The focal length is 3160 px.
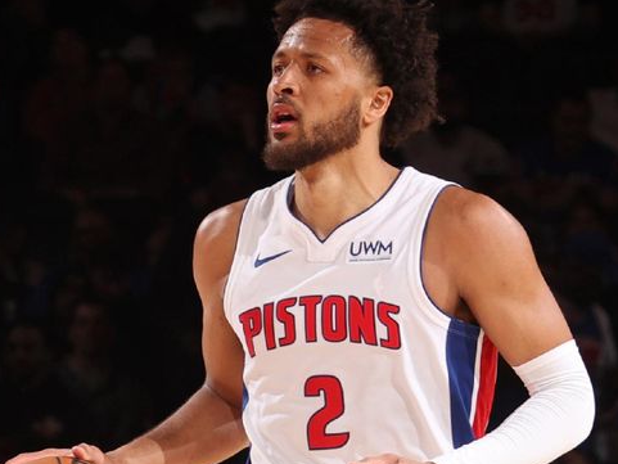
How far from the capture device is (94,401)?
1299 cm

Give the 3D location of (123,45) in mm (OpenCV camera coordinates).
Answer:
(-965, -972, 16489)

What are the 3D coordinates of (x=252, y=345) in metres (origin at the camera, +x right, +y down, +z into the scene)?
(-0.12, 0.23, 6.54)

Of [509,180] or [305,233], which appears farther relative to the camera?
[509,180]

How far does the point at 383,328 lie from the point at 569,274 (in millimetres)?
7514

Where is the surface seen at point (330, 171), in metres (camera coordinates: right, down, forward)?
(0.05, -0.13, 6.76)

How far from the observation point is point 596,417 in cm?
1312

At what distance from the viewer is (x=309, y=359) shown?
6333 mm

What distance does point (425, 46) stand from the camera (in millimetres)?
7211

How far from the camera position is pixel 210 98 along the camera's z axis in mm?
16049

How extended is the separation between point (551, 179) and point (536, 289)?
8830mm

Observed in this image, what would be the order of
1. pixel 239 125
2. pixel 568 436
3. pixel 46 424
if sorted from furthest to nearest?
1. pixel 239 125
2. pixel 46 424
3. pixel 568 436

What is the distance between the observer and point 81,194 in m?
15.0

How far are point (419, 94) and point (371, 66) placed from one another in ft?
0.76

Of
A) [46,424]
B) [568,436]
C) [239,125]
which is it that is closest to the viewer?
[568,436]

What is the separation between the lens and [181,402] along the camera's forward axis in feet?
43.5

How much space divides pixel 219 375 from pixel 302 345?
820 mm

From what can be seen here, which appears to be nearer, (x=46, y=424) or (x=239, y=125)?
(x=46, y=424)

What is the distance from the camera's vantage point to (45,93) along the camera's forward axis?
51.5 feet

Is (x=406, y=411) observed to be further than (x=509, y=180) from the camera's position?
No

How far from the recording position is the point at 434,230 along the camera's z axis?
6.46 m

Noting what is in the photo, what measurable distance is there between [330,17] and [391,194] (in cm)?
47

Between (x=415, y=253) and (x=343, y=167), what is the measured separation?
0.43 m
